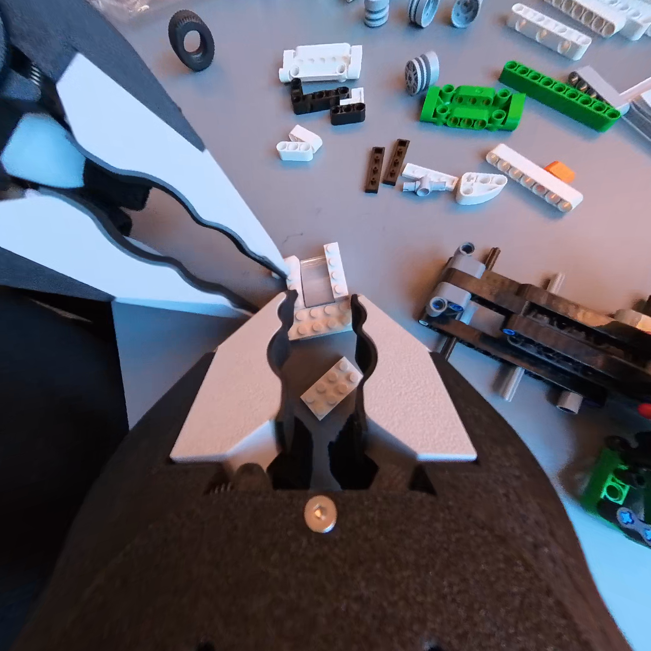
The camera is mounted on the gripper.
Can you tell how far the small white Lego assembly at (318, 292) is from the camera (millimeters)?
154
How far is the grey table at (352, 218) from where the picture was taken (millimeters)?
168
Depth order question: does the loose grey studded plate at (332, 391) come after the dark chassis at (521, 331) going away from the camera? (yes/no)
yes
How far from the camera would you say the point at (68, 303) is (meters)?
0.181
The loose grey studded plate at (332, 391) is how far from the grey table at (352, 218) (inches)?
4.1
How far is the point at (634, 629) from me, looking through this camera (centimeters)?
10.7
